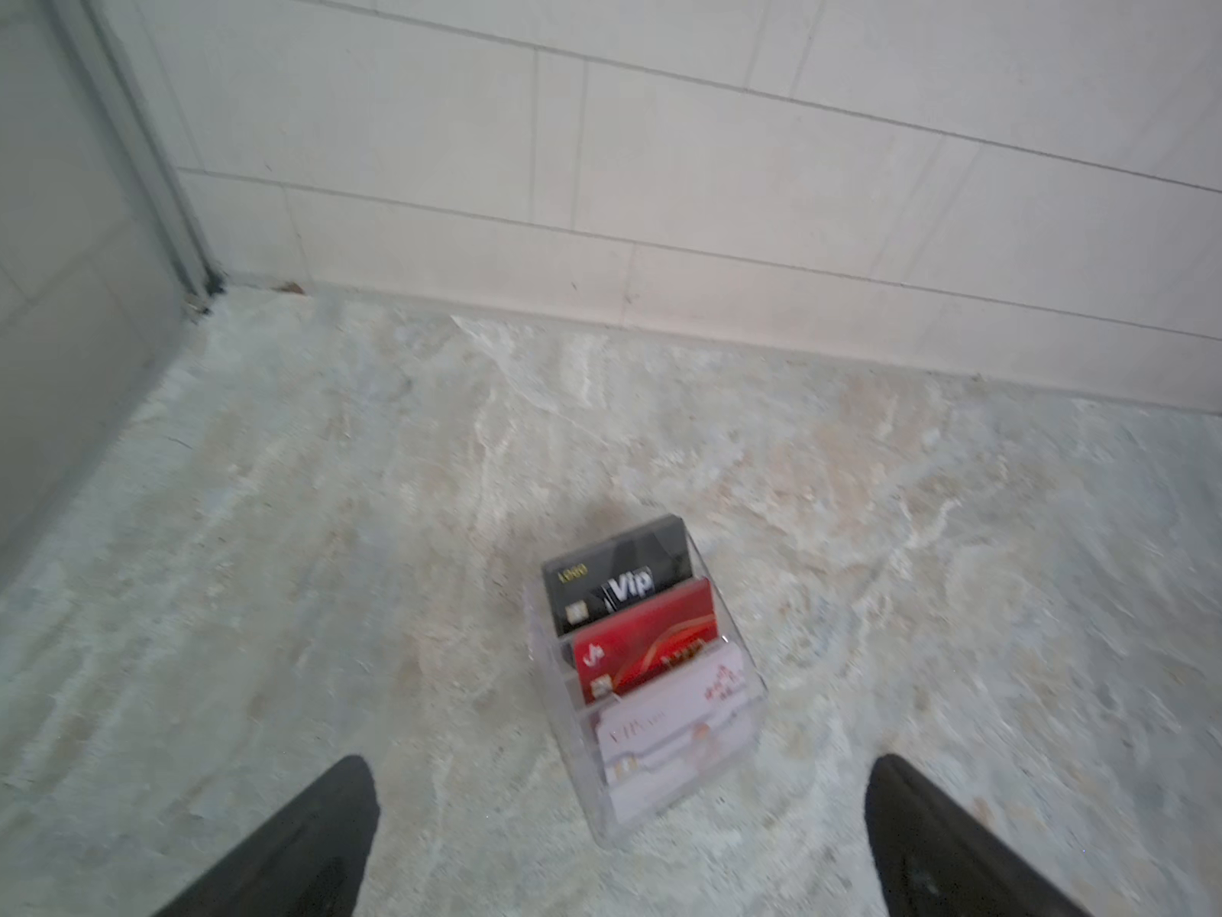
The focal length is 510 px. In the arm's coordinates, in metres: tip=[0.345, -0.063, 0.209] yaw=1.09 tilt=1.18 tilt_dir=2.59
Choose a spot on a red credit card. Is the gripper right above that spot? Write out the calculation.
Red credit card: at (641, 641)
Where the gripper would land: (545, 896)
Offset right in the picture ≈ 0.040 m
Offset up in the picture ≈ 0.099 m
Picture right, in the arm's axes = (cos(yaw), sin(yaw)) = (cos(1.09), sin(1.09)) = (0.462, 0.887)
Picture up, in the arm's axes = (-sin(yaw), cos(yaw)) = (-0.887, 0.462)
Move = offset right × picture right + offset up × picture up = 0.040 × (0.462, 0.887) + 0.099 × (-0.887, 0.462) = (-0.069, 0.081) m
Target = tip + move = (0.345, -0.063) + (-0.069, 0.081) = (0.276, 0.018) m
Length of the move = √((-0.069)² + 0.081²) = 0.106 m
Lined up (within 0.02 m)? 0.106 ≥ 0.02, so no
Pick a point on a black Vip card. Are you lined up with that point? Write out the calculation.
Black Vip card: at (610, 575)
Where the gripper would land: (545, 896)
Offset right in the picture ≈ 0.022 m
Offset up in the picture ≈ 0.127 m
Picture right, in the arm's axes = (cos(yaw), sin(yaw)) = (cos(1.09), sin(1.09)) = (0.462, 0.887)
Picture up, in the arm's axes = (-sin(yaw), cos(yaw)) = (-0.887, 0.462)
Move = offset right × picture right + offset up × picture up = 0.022 × (0.462, 0.887) + 0.127 × (-0.887, 0.462) = (-0.102, 0.078) m
Target = tip + move = (0.345, -0.063) + (-0.102, 0.078) = (0.243, 0.015) m
Length of the move = √((-0.102)² + 0.078²) = 0.128 m
Lined up (within 0.02 m)? 0.128 ≥ 0.02, so no
